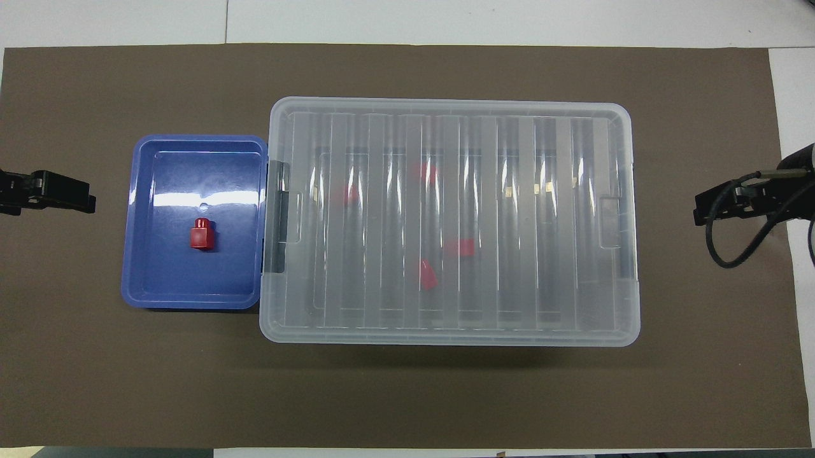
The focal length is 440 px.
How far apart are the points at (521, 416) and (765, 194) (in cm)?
55.4
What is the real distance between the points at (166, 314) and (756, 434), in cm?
113.2
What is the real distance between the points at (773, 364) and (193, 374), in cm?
109.4
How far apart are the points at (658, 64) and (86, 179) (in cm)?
118.2
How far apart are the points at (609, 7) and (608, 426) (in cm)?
83.9
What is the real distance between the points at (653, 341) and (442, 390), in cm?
41.5
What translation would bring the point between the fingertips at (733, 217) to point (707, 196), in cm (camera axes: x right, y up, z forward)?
-7.5, 2.2, -6.0
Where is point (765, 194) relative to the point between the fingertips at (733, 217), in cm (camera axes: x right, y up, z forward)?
-4.1, 2.2, -9.8
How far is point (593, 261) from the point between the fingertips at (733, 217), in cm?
18.8
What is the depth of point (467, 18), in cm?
90.9
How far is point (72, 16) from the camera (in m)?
0.922
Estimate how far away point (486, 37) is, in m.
0.904
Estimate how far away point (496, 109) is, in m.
0.703
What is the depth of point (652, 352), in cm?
83.4
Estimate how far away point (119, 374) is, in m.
0.818
